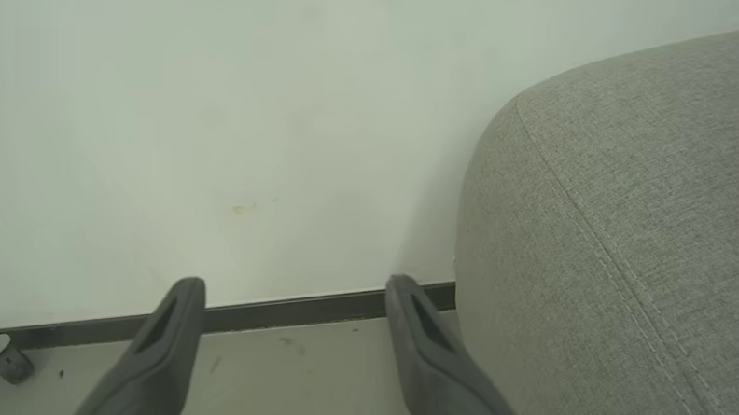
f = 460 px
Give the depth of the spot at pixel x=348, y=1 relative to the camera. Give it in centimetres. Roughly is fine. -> about 42 centimetres
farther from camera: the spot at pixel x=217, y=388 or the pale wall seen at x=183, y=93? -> the spot at pixel x=217, y=388
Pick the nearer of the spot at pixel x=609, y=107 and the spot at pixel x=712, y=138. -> the spot at pixel x=712, y=138
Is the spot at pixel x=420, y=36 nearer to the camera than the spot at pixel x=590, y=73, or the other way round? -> the spot at pixel x=590, y=73
